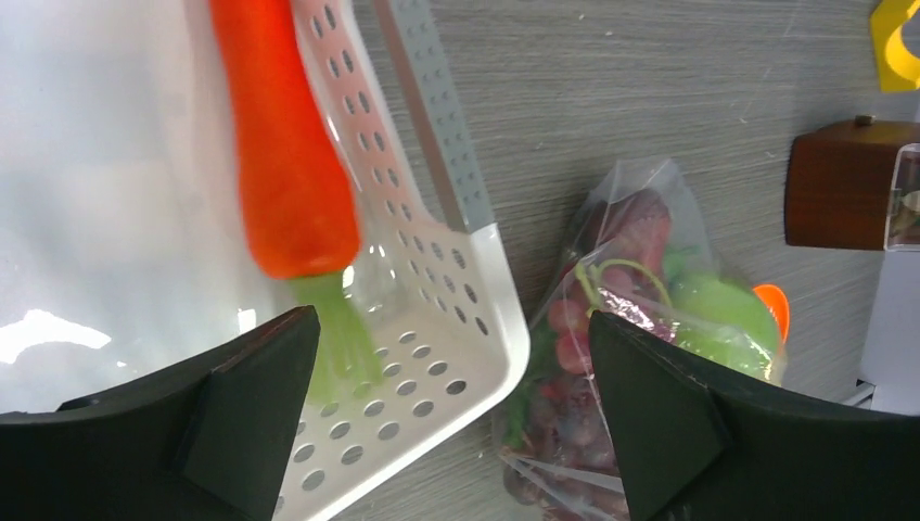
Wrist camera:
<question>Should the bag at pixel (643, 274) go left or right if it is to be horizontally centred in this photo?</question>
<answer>left</answer>
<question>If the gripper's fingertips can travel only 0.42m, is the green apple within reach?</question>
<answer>yes</answer>
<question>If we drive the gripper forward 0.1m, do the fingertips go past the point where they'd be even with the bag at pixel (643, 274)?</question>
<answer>yes</answer>
